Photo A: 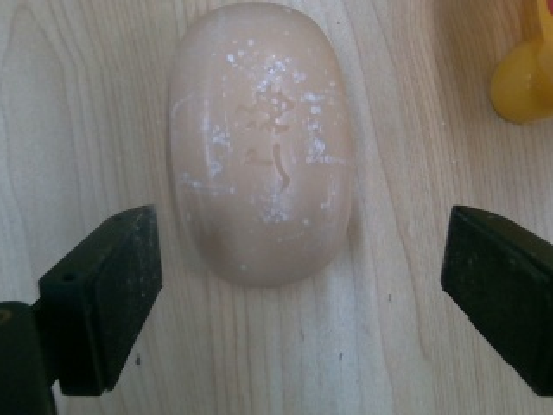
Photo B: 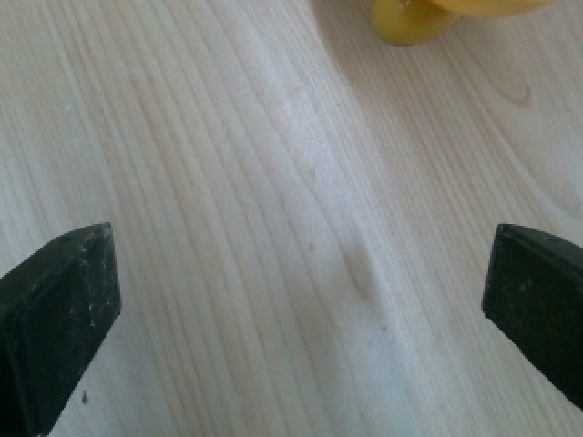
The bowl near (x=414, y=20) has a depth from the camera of 0.15m.
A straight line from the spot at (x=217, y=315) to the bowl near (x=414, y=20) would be 0.13m long.
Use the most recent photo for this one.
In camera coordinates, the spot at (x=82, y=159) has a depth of 0.15m.
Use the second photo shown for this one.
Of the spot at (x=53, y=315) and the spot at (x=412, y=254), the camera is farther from the spot at (x=412, y=254).
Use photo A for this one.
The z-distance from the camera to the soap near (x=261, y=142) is 0.11m.
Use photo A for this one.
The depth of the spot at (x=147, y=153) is 0.13m.
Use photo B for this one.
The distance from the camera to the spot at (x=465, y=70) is 0.17m.
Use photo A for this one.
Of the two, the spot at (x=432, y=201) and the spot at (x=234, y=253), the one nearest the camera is the spot at (x=234, y=253).
